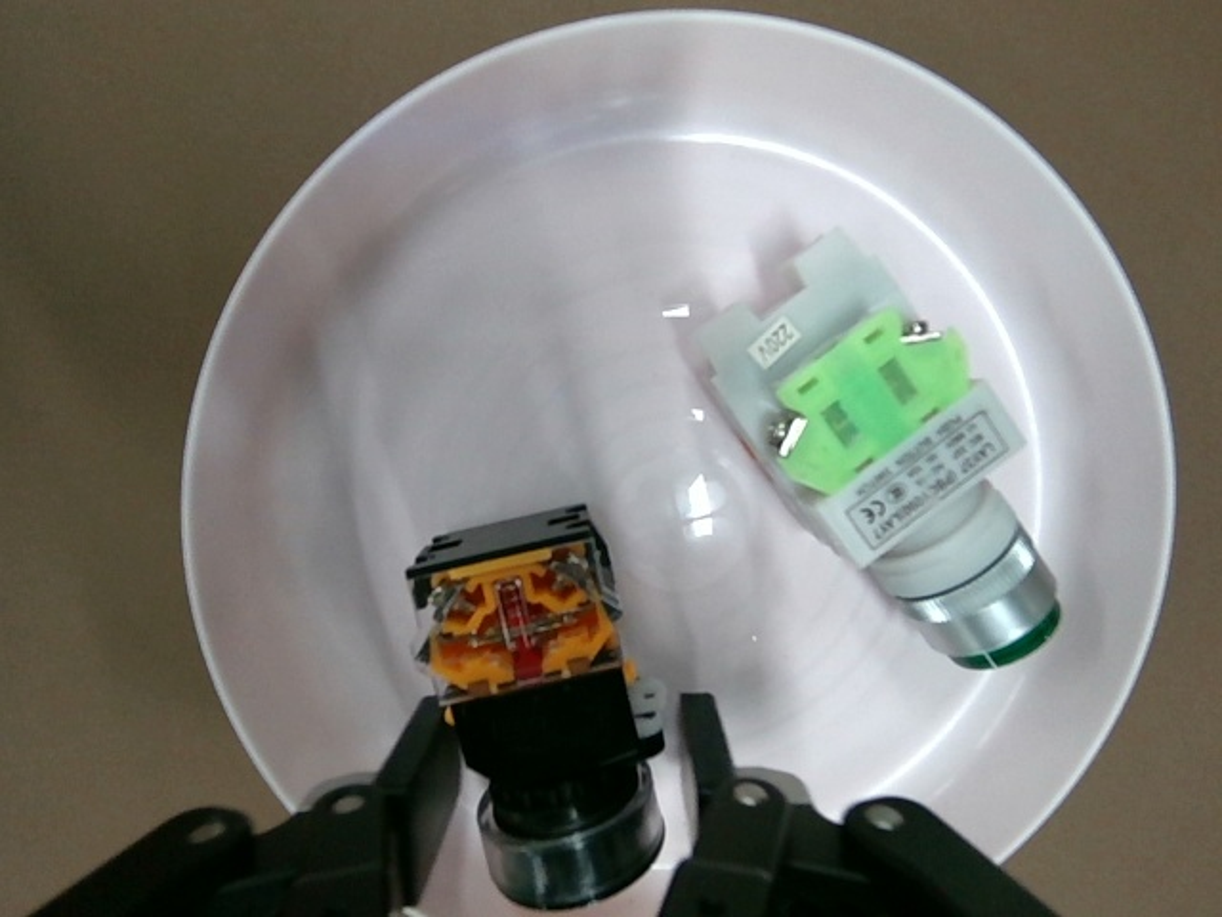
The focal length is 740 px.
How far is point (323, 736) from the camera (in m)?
0.145
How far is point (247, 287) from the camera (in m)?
0.126
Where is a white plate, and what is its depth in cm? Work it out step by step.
Position in the image: (451, 344)
Opposite edges: (198, 387), (1171, 458)
Size in the image = sqrt((1171 - 198)^2 + (458 - 387)^2) = 976 px
Physical size ≈ 17.7 cm
Distance = focal length * physical size / size in the image = 740 * 17.7 / 976 = 13.4 cm
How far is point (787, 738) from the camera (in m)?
0.158
